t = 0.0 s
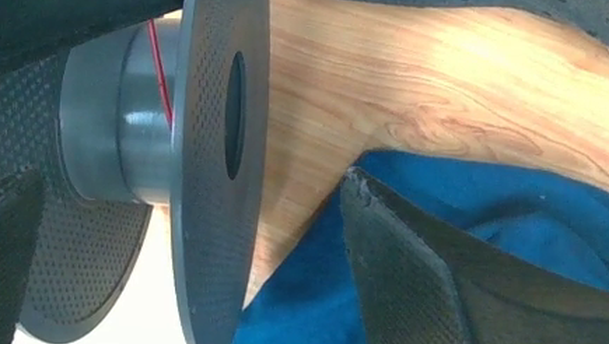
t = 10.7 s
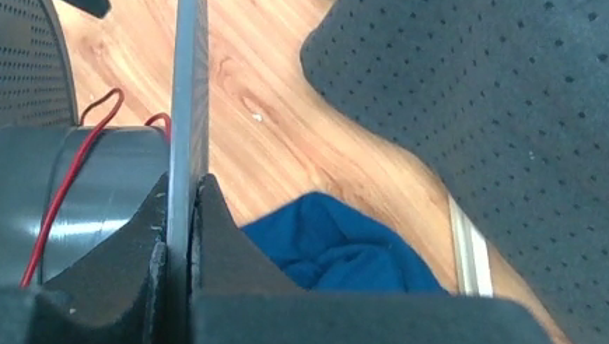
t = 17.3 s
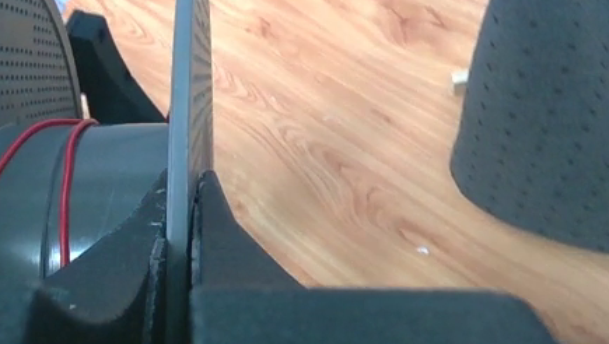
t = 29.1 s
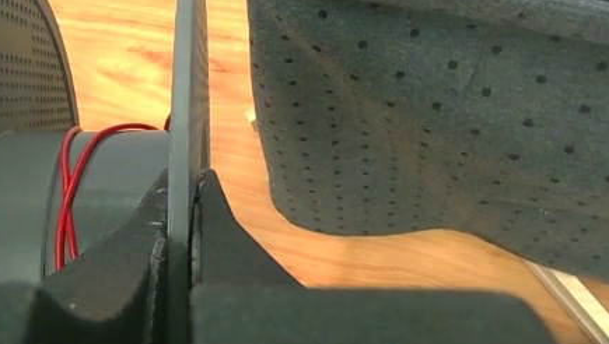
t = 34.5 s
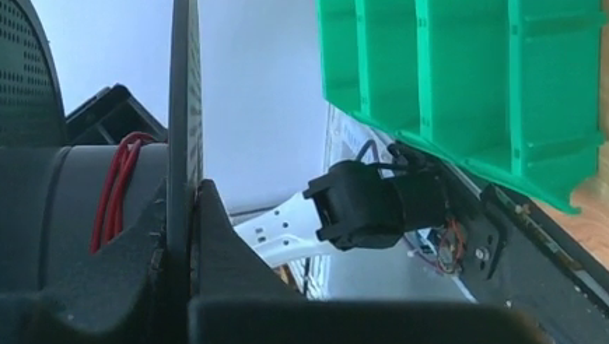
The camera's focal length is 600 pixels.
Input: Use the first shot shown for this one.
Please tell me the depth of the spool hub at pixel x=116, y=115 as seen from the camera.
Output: roughly 21.1 cm
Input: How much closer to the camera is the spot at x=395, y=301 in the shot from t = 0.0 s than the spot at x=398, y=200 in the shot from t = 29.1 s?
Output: 38.4 cm
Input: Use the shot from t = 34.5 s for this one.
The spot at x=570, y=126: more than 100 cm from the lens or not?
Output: nope
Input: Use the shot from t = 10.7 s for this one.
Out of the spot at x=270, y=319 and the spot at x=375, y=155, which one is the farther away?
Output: the spot at x=375, y=155
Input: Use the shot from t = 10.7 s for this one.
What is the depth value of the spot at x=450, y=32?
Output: roughly 44.1 cm
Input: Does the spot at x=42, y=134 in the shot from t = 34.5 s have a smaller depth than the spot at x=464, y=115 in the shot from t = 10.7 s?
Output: yep
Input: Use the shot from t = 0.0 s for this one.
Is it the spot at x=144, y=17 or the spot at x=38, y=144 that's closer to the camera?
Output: the spot at x=144, y=17
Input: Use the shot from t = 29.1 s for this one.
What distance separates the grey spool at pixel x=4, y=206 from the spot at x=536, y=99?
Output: roughly 22.1 cm
